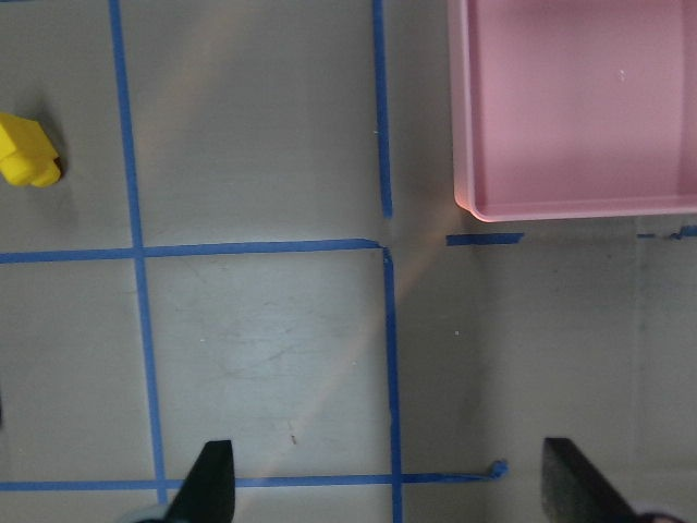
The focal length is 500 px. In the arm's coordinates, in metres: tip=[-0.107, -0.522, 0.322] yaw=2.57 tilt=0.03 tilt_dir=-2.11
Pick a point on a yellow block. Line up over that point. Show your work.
Yellow block: at (27, 153)
Going straight down, the gripper lands at: (367, 295)
Error right in the image ≈ -0.287 m
Error up in the image ≈ 0.135 m
Image right, in the arm's axes = (cos(yaw), sin(yaw)) = (cos(2.57), sin(2.57)) = (-0.841, 0.541)
Image up, in the arm's axes = (-sin(yaw), cos(yaw)) = (-0.541, -0.841)
Move = error right * image right + error up * image up = -0.287 * (-0.841, 0.541) + 0.135 * (-0.541, -0.841) = (0.168, -0.269) m
Target = tip + move = (-0.107, -0.522) + (0.168, -0.269) = (0.061, -0.791) m
Length of the move = sqrt(0.168^2 + (-0.269)^2) = 0.317 m
Lined up already (within 0.02 m)? 0.317 >= 0.02, so no
